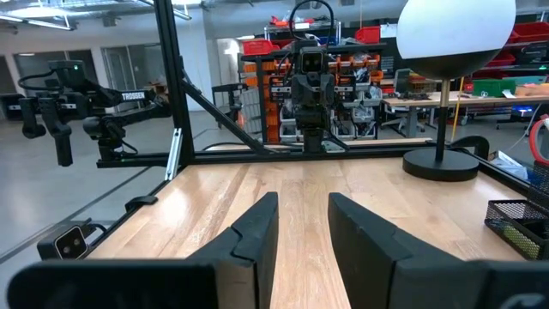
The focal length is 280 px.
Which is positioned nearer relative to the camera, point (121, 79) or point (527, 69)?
point (527, 69)

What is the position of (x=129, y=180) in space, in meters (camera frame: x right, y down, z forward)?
(-1.542, 0.260, 2.922)

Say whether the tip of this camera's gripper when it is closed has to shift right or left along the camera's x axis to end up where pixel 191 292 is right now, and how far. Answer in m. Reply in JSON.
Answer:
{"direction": "left", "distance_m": 0.021}

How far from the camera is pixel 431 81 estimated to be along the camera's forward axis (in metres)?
2.49

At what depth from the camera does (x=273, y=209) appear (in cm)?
8.7

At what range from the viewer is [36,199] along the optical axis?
2.62 m

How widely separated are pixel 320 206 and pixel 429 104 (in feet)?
6.65

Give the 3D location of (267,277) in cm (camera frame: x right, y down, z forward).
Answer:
(-0.2, 3.3, 7.6)

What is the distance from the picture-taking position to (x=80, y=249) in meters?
0.40

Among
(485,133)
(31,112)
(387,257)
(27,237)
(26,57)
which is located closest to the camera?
(387,257)

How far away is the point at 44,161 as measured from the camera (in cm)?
380.4

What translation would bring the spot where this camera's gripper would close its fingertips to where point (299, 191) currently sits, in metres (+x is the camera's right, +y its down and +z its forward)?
(0.039, 0.055, 0.464)

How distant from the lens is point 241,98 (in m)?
2.79

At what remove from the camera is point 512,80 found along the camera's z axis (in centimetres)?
208.5

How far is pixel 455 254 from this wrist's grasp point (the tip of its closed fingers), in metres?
0.36

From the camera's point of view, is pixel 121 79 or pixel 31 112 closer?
pixel 31 112

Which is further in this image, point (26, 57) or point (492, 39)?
point (26, 57)

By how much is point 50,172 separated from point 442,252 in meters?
4.33

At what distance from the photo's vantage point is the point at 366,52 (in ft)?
7.15

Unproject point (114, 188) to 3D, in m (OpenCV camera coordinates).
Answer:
(-1.602, 0.320, 2.741)

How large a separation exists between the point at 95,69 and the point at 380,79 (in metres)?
5.06

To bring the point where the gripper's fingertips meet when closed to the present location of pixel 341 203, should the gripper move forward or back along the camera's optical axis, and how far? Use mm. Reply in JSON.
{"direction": "back", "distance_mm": 17}

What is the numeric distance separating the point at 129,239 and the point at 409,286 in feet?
1.59

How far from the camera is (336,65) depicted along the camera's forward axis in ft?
6.97

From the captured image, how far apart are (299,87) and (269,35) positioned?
3271mm

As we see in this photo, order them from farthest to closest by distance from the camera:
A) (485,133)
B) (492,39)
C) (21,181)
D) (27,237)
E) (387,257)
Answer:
(485,133), (21,181), (27,237), (492,39), (387,257)

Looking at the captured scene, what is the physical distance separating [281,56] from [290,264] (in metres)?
2.35
